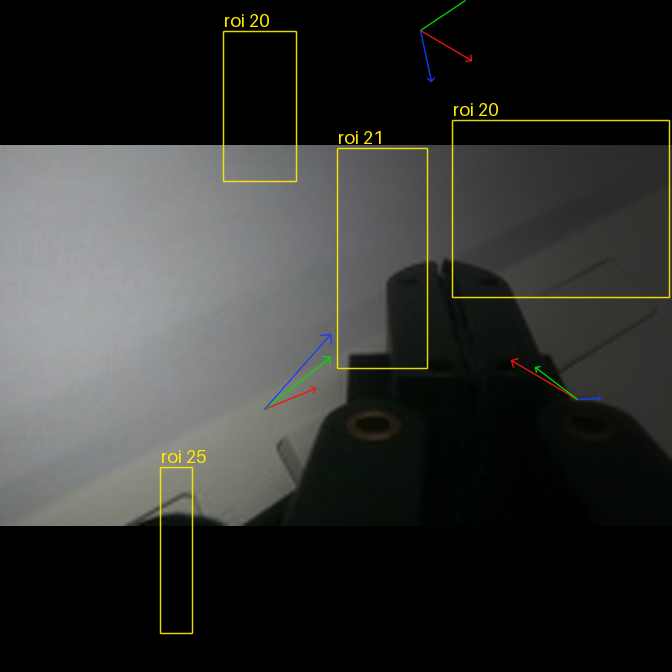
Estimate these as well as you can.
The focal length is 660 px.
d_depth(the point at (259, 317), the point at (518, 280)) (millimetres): 24
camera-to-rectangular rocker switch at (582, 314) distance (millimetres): 120
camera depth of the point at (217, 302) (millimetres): 148
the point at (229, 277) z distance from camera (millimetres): 151
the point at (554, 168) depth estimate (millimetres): 169
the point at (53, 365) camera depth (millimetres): 141
